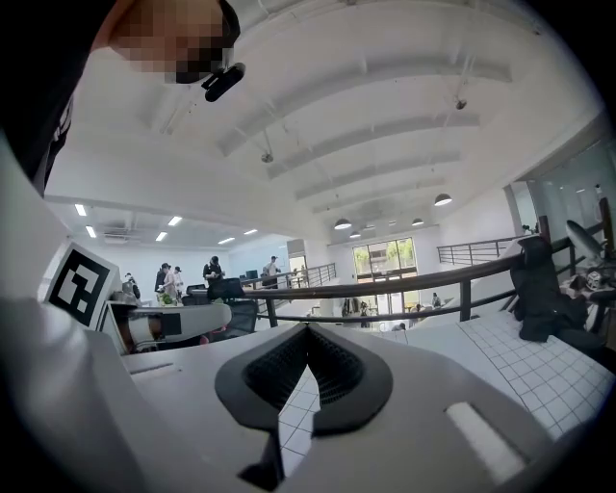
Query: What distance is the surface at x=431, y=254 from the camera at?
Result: 5.15 m.
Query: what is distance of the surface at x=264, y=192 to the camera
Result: 3.56 m.
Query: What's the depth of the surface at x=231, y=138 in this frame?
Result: 2.09 m.
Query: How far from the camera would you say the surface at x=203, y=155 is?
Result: 1.96 m.
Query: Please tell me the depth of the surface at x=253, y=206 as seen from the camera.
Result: 3.16 m.
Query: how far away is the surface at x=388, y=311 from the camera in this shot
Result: 5.97 m.
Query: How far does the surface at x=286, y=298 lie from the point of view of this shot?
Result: 1.07 m.
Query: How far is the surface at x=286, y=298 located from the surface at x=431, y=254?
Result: 6.82 m.
